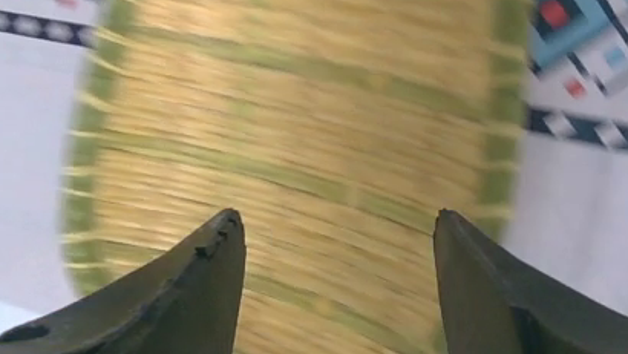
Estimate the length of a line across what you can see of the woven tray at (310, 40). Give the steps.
Actual size ≈ 16.2 cm
Opposite edges: (85, 89), (513, 146)
Size in the image = √((513 − 85)² + (146 − 89)²) = 432 px
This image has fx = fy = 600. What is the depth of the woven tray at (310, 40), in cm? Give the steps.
Distance from the camera = focal length × actual size ÷ size in the image = 600 × 16.2 ÷ 432 = 22.5 cm
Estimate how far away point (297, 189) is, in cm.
23.7
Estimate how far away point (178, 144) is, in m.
0.242
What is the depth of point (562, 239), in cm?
21.9
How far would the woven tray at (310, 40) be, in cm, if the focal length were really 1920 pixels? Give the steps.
Distance from the camera = focal length × actual size ÷ size in the image = 1920 × 16.2 ÷ 432 = 72.0 cm
